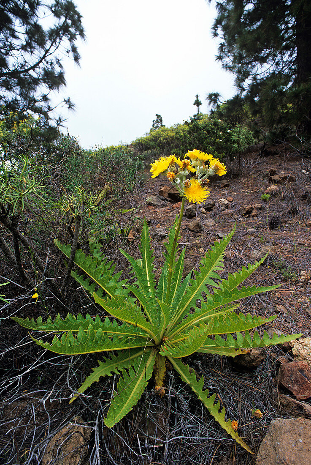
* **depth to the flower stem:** 45.5 cm.
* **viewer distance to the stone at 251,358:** 51.2 cm.
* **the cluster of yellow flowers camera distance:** 46.0 cm.
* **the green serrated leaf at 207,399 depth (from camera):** 42.4 cm.
